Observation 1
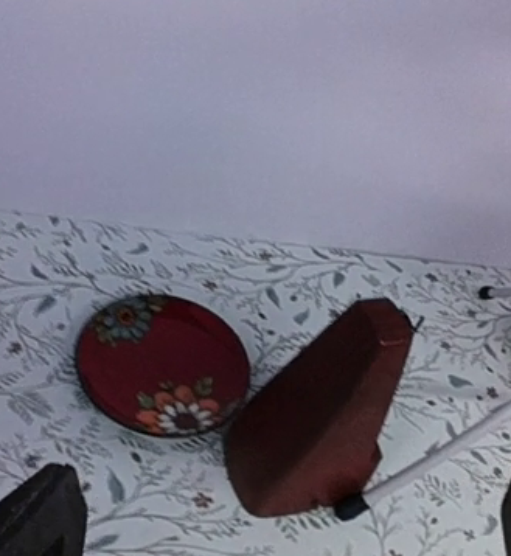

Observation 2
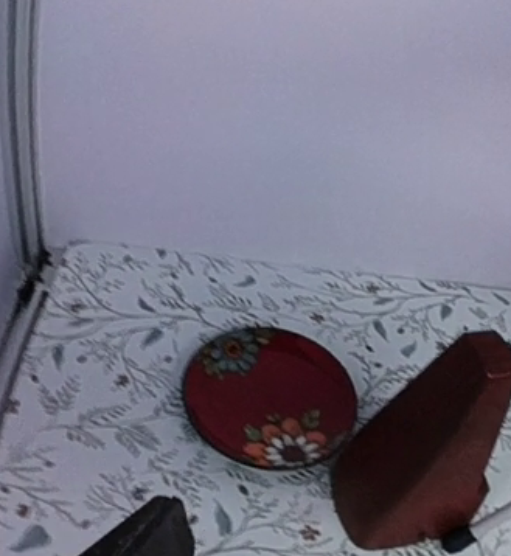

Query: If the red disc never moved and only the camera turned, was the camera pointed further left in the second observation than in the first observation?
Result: Yes.
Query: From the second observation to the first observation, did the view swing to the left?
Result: No.
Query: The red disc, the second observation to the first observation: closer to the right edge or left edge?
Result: Left edge.
